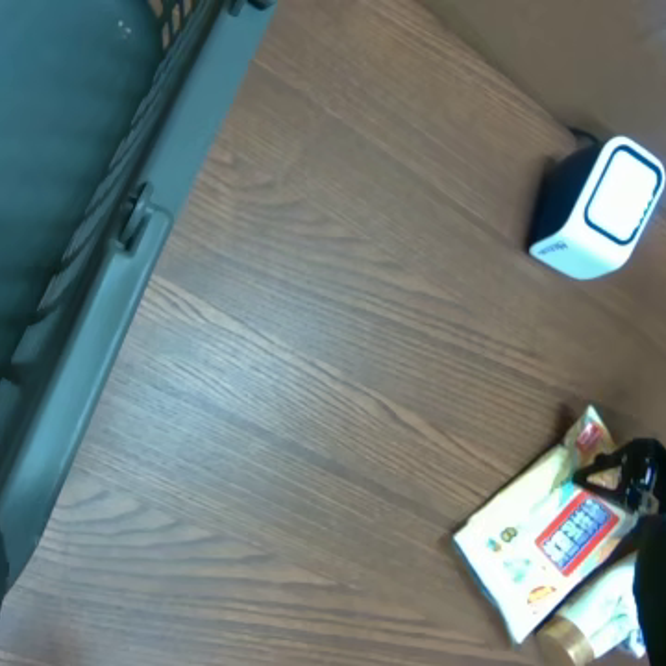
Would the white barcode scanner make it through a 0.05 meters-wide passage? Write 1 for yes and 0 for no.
0
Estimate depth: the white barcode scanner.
about 0.575 meters
